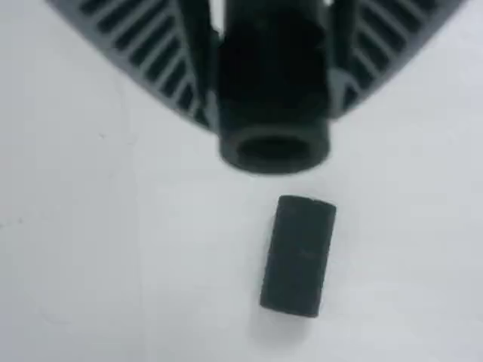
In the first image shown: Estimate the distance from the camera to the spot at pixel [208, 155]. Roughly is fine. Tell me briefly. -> The depth is 23 cm.
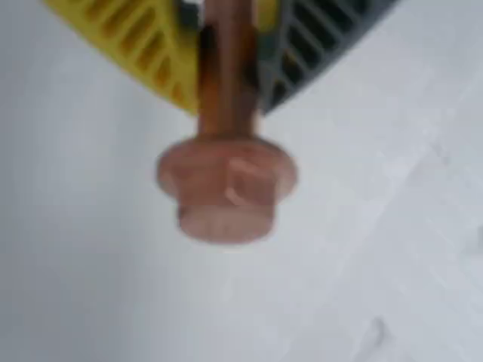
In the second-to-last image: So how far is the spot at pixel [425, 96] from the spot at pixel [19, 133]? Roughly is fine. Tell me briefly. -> Roughly 28 cm in a straight line.
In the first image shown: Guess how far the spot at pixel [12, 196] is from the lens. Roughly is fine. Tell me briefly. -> Roughly 26 cm from the viewpoint.
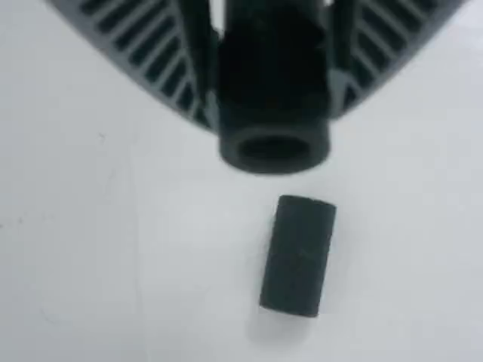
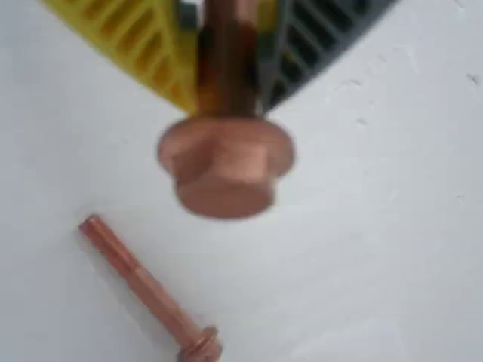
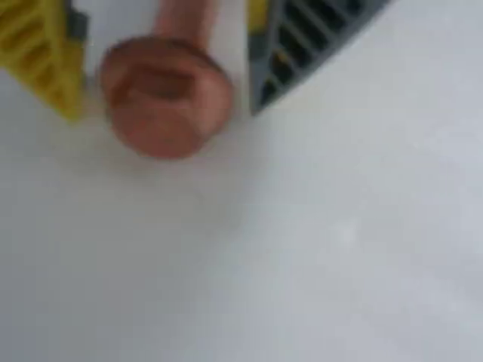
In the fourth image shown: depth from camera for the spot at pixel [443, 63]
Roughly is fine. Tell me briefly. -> That's 25 cm.
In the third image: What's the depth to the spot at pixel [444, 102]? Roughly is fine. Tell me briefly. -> Estimated at 20 cm.
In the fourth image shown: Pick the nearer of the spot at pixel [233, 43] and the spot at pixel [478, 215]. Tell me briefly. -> The nearer one is the spot at pixel [233, 43].
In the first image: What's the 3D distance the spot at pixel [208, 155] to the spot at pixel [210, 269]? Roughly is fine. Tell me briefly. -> It comes to 8 cm.
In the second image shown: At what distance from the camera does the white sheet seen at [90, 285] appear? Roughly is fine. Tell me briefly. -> The depth is 19 cm.
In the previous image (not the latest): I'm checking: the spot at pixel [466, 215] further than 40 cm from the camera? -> no
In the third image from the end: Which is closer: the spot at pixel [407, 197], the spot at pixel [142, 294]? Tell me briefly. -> The spot at pixel [407, 197] is closer to the camera.
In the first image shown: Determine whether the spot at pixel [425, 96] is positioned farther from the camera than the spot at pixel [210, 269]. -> no
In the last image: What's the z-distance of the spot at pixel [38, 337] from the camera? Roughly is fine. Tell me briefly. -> Looks like 16 cm.
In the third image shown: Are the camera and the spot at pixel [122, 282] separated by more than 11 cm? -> yes
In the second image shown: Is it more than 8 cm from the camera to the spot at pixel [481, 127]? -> yes
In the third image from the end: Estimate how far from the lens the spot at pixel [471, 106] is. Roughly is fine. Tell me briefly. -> The depth is 20 cm.
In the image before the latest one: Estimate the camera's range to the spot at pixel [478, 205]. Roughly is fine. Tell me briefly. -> About 23 cm from the camera.
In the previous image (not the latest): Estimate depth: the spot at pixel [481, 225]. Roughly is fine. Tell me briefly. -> Its depth is about 23 cm.
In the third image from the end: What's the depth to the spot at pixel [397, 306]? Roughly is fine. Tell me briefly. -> Somewhere near 22 cm.
